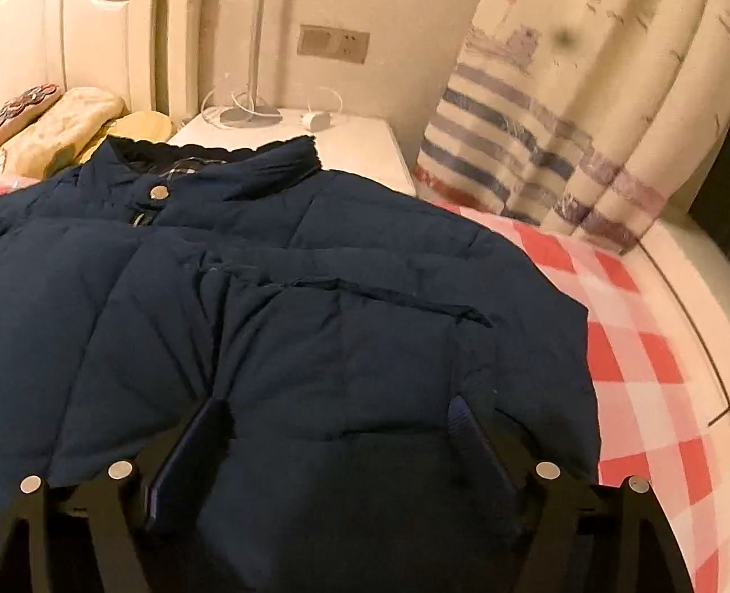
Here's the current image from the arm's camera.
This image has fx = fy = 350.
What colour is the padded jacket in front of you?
The jacket is dark navy blue.

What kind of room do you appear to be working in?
A bedroom

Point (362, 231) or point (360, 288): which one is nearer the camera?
point (360, 288)

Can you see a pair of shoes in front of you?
No, there are no shoes in view.

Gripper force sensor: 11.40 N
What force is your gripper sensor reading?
11.40 N

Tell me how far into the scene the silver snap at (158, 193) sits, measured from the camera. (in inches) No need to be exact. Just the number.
8

